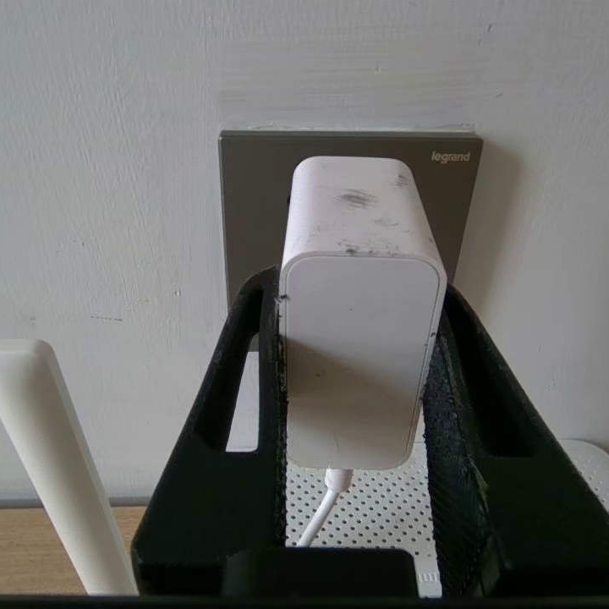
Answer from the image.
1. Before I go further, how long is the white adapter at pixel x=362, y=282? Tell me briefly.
Roughly 6.9 centimeters at its longest.
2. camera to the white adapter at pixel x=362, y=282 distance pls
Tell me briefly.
About 9.3 centimeters from the camera.
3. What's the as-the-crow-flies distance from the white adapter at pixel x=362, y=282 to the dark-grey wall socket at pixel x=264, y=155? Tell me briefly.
My estimate is 9.9 centimeters.
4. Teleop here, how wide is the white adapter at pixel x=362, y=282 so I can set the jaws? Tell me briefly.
Something like 2.8 centimeters.
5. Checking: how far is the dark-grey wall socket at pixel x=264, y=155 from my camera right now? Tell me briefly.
I'd estimate 17.8 centimeters.
